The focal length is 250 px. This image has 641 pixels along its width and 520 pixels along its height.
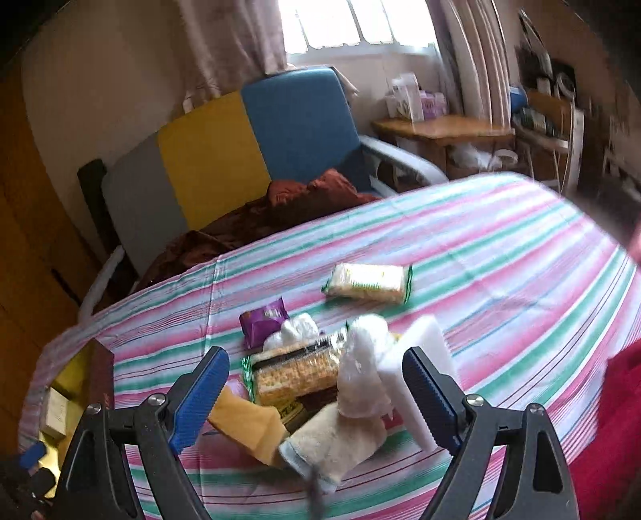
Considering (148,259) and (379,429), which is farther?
(148,259)

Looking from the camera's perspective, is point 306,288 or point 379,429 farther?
point 306,288

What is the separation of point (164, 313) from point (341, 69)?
1.274 meters

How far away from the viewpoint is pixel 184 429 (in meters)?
0.063

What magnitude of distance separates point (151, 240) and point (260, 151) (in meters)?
0.598

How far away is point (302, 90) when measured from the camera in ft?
2.378

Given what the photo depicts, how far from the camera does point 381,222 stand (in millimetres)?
401

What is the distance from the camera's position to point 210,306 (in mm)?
355

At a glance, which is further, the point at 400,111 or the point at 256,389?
the point at 400,111

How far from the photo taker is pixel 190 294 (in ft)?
1.281

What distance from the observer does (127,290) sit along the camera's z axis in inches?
38.49

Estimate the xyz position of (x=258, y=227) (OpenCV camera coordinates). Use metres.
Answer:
(-0.167, -0.154, 0.702)

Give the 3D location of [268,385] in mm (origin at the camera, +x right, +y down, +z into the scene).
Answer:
(-38, 87, 186)

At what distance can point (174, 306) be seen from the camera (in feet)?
1.242

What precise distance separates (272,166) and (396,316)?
30.24 inches

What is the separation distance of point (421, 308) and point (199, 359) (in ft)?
0.929

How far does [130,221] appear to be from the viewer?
2.722ft
